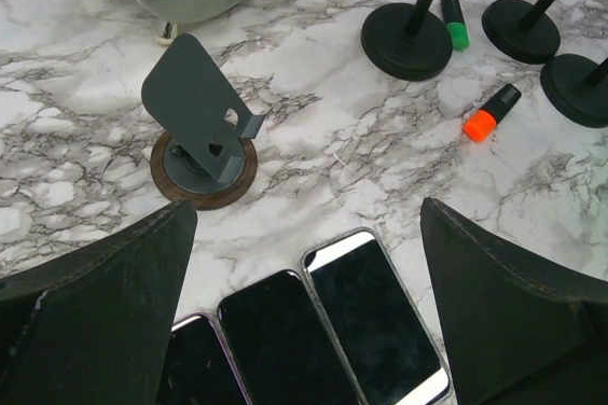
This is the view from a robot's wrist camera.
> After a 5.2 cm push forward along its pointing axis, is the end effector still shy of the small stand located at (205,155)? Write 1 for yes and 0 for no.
1
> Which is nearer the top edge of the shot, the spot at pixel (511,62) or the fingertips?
the spot at pixel (511,62)
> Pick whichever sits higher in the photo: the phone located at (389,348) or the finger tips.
the finger tips
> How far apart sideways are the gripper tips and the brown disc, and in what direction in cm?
left: 8.9 cm
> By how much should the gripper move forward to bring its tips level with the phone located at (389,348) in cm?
approx. 1.6 cm
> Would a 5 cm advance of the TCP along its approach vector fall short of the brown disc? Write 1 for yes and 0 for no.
1
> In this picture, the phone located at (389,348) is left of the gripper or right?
right
